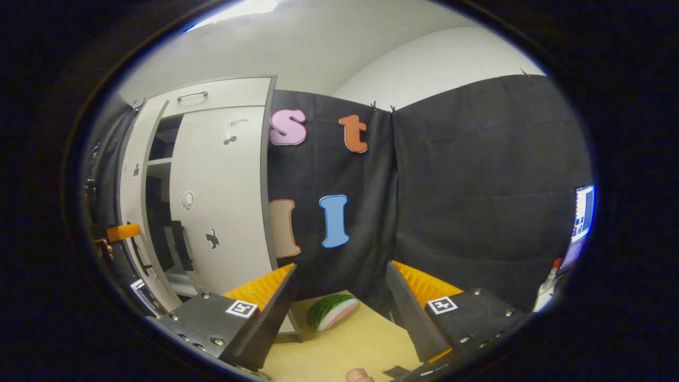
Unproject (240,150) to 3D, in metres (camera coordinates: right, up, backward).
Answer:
(-0.244, 0.122, -0.353)

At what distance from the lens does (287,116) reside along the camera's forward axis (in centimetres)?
76.7

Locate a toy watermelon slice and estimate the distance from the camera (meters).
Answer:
[333, 312], 0.559 meters

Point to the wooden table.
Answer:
(350,345)

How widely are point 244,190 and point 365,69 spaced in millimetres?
2079

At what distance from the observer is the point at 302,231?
801mm

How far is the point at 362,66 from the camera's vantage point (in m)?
1.494

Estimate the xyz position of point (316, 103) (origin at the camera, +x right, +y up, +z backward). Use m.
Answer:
(-0.139, 0.600, -0.853)

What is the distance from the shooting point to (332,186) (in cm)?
87.3

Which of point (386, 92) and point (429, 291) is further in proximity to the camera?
point (386, 92)

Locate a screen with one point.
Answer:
(582, 223)

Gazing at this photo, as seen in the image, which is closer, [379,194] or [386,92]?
[379,194]

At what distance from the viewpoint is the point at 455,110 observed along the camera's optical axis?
66.9cm

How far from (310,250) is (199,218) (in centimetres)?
61.1

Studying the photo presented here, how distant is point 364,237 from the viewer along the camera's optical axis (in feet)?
3.079

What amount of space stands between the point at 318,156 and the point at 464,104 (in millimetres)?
879

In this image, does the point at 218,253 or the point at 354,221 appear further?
the point at 354,221

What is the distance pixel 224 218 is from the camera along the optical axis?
32.5 centimetres

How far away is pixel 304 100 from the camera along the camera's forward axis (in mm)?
824

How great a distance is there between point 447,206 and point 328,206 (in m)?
0.620

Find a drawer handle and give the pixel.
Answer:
[191,96]
